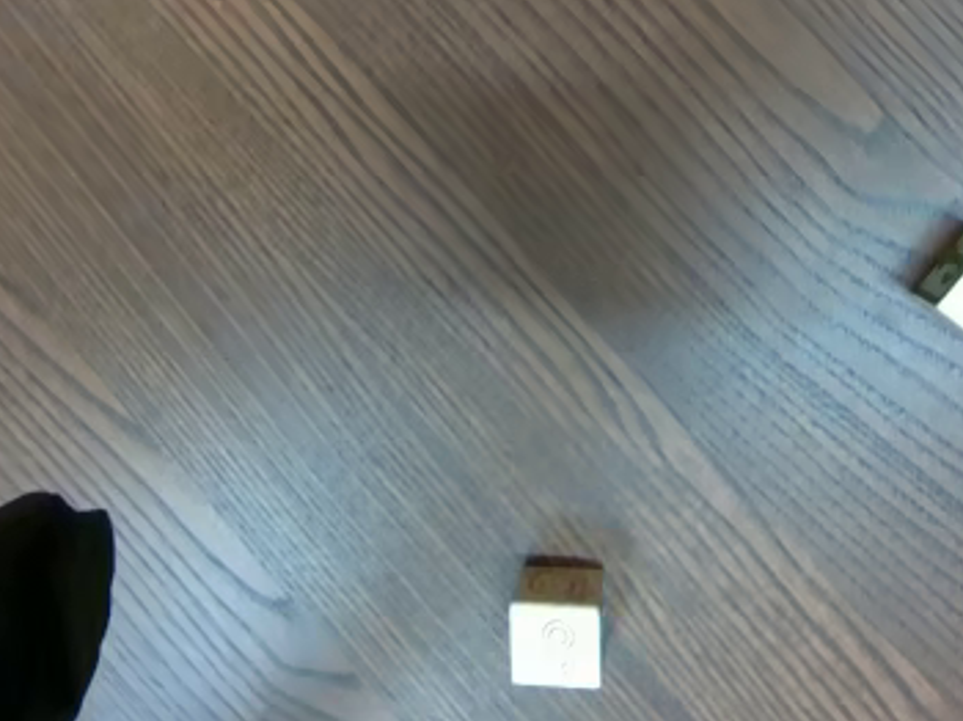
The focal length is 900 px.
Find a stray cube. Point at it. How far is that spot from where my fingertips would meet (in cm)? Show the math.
Where the fingertips would meet: pixel (509, 549), depth ~ 9.5 cm
Stray cube: pixel (554, 612), depth ~ 30.1 cm
Ahead = object depth - fingertip depth = 30.1 - 9.5 = 20.6 cm
Right of the fingertips ~ 1.3 cm
Down from the fingertips ~ 9.4 cm
Distance = sqrt(ahead**2 + right**2 + down**2) = sqrt(20.6**2 + 1.3**2 + 9.4**2) = 22.7 cm
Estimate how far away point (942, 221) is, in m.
0.297
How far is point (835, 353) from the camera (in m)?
0.306
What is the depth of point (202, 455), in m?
0.347
